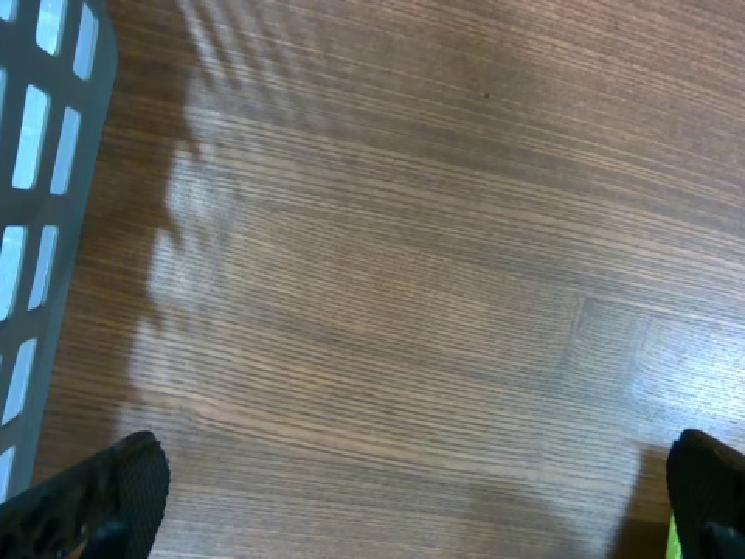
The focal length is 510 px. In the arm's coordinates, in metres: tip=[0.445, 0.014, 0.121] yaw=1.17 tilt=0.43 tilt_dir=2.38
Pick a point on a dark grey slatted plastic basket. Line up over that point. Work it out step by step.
Dark grey slatted plastic basket: at (17, 53)
Where the gripper would land: (371, 339)
Offset right in the image ≈ -0.099 m
Offset up in the image ≈ 0.092 m
Image right, in the arm's axes = (cos(yaw), sin(yaw)) = (cos(1.17), sin(1.17)) = (0.390, 0.921)
Image up, in the arm's axes = (-sin(yaw), cos(yaw)) = (-0.921, 0.390)
Move = offset right × image right + offset up × image up = -0.099 × (0.390, 0.921) + 0.092 × (-0.921, 0.390) = (-0.123, -0.055) m
Target = tip + move = (0.445, 0.014) + (-0.123, -0.055) = (0.322, -0.041) m
Distance to move = √((-0.123)² + (-0.055)²) = 0.135 m
Lined up before moving (within 0.02 m)? 0.135 ≥ 0.02, so no
